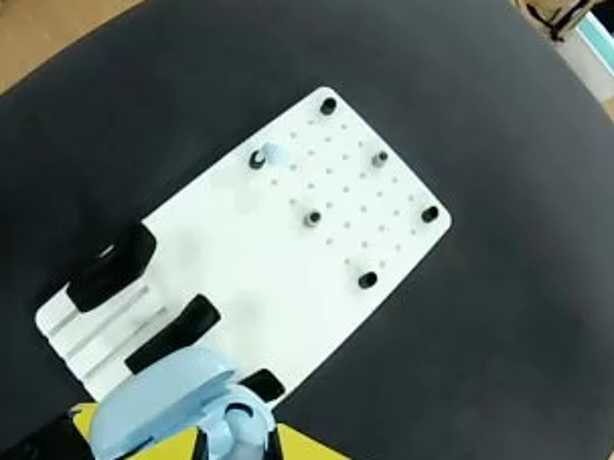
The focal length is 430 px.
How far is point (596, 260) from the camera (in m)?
0.355
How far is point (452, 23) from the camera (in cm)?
38.6
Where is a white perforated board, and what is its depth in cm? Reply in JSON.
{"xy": [240, 244], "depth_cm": 30.3}
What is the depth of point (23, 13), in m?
1.137
